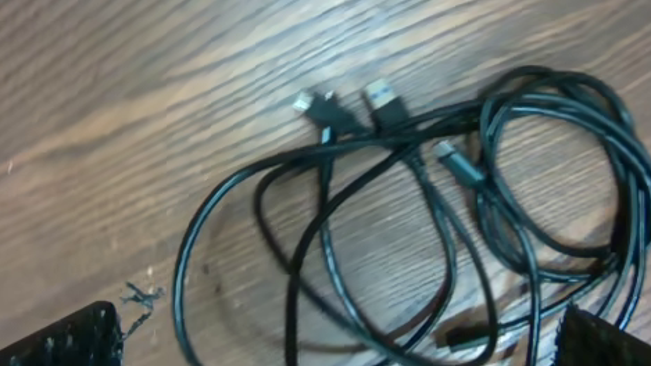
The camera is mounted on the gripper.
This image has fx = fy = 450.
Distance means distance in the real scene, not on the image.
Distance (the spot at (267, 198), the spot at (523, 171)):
5.2 inches
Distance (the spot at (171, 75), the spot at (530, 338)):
9.0 inches
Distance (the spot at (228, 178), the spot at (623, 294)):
8.6 inches
